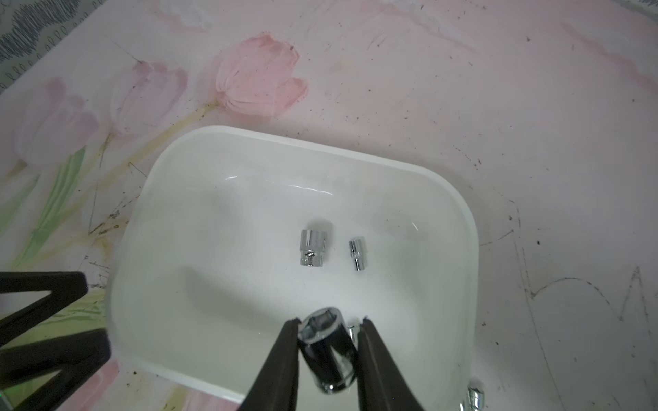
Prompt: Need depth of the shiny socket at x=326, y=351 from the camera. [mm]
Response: 83 millimeters or so.

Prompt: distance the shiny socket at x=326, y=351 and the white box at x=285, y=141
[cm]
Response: Around 14 centimeters.

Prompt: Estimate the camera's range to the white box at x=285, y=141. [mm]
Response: It's roughly 179 millimeters from the lens.

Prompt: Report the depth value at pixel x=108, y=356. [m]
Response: 0.11 meters.

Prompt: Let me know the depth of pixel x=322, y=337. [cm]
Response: Somewhere near 8 centimeters.

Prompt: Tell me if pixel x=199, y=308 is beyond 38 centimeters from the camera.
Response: No

